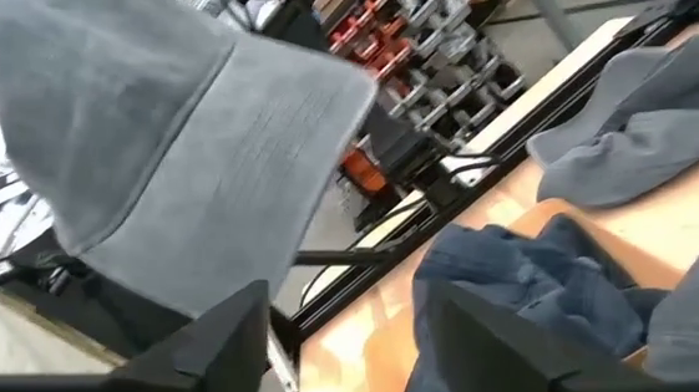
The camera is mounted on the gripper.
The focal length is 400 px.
Measured at the fingertips, my distance to the grey hat @ (611, 154) is 43.8 cm.
